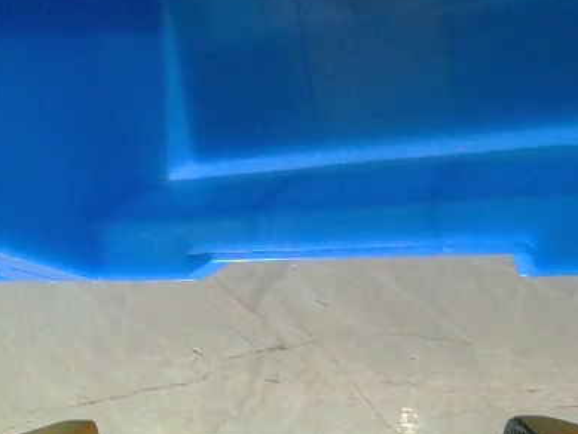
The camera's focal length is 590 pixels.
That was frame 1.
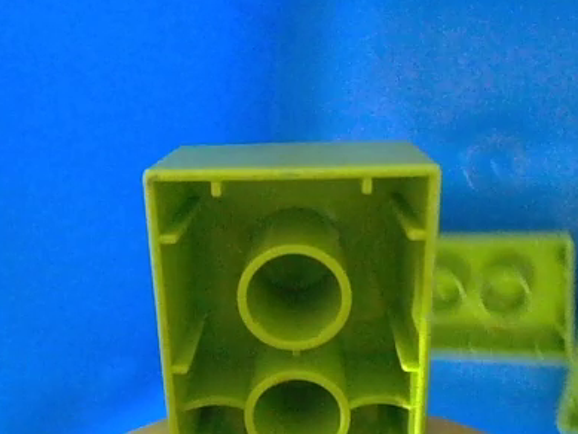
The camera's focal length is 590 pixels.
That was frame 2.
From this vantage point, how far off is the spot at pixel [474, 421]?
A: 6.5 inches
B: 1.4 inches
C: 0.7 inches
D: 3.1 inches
A
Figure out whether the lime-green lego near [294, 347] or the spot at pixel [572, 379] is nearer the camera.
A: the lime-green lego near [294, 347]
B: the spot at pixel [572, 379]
A
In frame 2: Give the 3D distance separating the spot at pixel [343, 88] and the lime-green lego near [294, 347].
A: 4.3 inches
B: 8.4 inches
A
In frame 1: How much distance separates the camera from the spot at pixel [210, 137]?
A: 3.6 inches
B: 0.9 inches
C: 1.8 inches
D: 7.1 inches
D
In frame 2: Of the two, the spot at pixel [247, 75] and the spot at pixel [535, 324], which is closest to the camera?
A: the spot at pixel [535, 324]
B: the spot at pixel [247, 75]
A
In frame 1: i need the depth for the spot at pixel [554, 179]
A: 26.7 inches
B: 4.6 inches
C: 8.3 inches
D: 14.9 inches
B
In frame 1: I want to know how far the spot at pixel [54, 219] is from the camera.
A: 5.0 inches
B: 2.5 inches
A
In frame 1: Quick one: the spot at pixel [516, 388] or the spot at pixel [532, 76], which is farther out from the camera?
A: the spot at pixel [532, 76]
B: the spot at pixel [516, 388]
B
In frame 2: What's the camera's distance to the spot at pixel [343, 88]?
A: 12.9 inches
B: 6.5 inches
B
